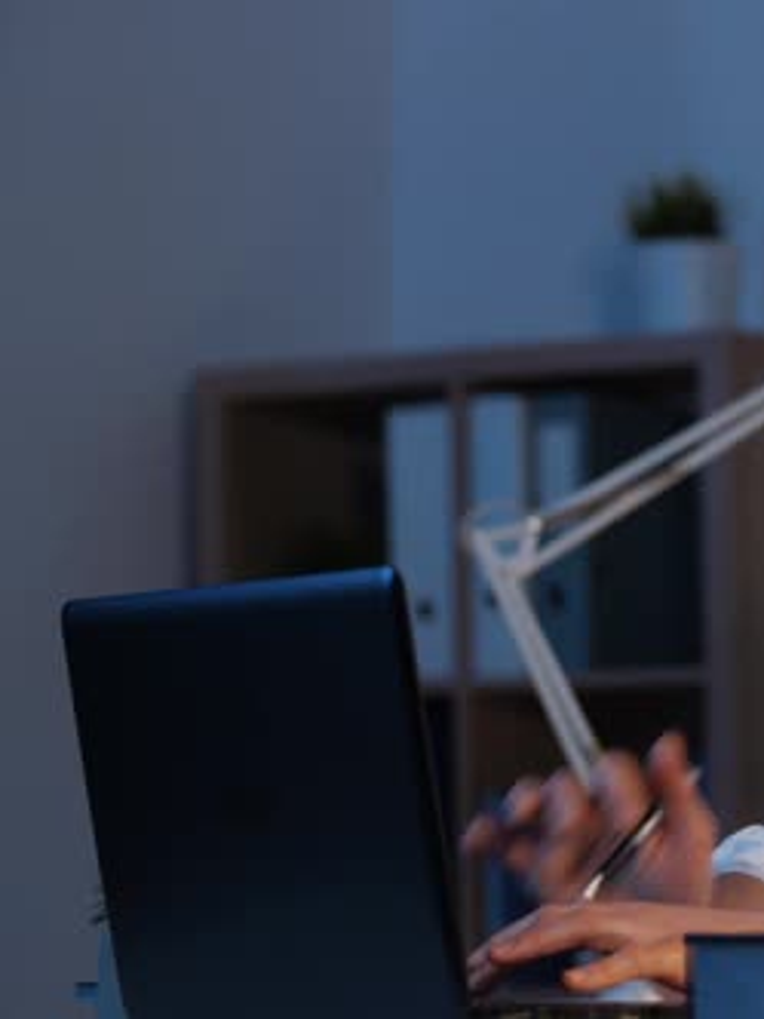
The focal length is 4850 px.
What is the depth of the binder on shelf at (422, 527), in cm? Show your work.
Edge pixels: (417, 403), (424, 682)
Physical span across the view ≈ 32.1 cm
Span in pixels = √((424 - 417)² + (682 - 403)²) = 279 px
Distance = focal length · physical span / span in pixels = 4850 · 32.1 / 279 = 558.0 cm
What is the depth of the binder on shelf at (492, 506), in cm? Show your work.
Edge pixels: (497, 394), (497, 682)
Physical span across the view ≈ 32.7 cm
Span in pixels = 682 - 394 = 288 px
Distance = focal length · physical span / span in pixels = 4850 · 32.7 / 288 = 550.7 cm
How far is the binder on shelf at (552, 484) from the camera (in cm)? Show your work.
Edge pixels: (559, 392), (566, 668)
Physical span across the view ≈ 31.4 cm
Span in pixels = √((566 - 559)² + (668 - 392)²) = 276 px
Distance = focal length · physical span / span in pixels = 4850 · 31.4 / 276 = 551.8 cm
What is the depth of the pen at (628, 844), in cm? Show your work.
Edge pixels: (663, 803), (584, 901)
Physical span across the view ≈ 8.0 cm
Span in pixels = √((663 - 584)² + (901 - 803)²) = 126 px
Distance = focal length · physical span / span in pixels = 4850 · 8.0 / 126 = 307.9 cm
